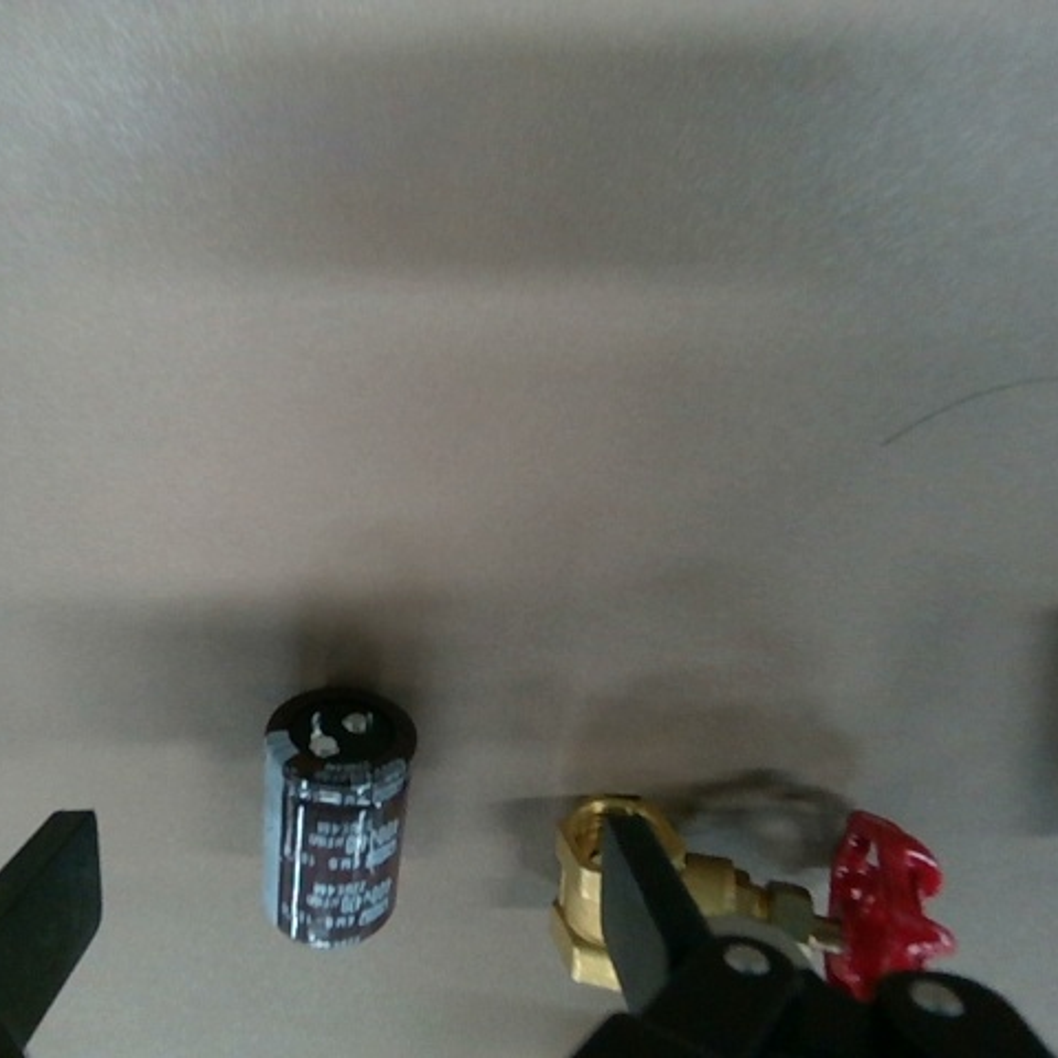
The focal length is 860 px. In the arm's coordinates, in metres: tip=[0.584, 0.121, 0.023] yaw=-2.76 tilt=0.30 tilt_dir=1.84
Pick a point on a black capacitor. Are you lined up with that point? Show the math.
Black capacitor: pixel (340, 818)
Where the gripper would land: (351, 854)
Offset right in the image ≈ -0.002 m
Offset up in the image ≈ 0.008 m
Image right, in the arm's axes = (cos(yaw), sin(yaw)) = (cos(-2.76), sin(-2.76)) = (-0.928, -0.372)
Image up, in the arm's axes = (-sin(yaw), cos(yaw)) = (0.372, -0.928)
Move = offset right × image right + offset up × image up = -0.002 × (-0.928, -0.372) + 0.008 × (0.372, -0.928) = (0.005, -0.007) m
Goal = tip + move = (0.584, 0.121) + (0.005, -0.007) = (0.589, 0.114) m
Distance to move = √(0.005² + (-0.007)²) = 0.009 m
Lined up (within 0.02 m)? 0.009 < 0.02, so yes
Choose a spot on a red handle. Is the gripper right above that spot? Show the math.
Red handle: pixel (884, 900)
Where the gripper would land: (351, 854)
Offset right in the image ≈ 0.101 m
Offset up in the image ≈ -0.006 m
Image right, in the arm's axes = (cos(yaw), sin(yaw)) = (cos(-2.76), sin(-2.76)) = (-0.928, -0.372)
Image up, in the arm's axes = (-sin(yaw), cos(yaw)) = (0.372, -0.928)
Move = offset right × image right + offset up × image up = 0.101 × (-0.928, -0.372) + (-0.006) × (0.372, -0.928) = (-0.096, -0.032) m
Goal = tip + move = (0.584, 0.121) + (-0.096, -0.032) = (0.488, 0.089) m
Distance to move = √((-0.096)² + (-0.032)²) = 0.101 m
Lined up (within 0.02 m)? 0.101 ≥ 0.02, so no
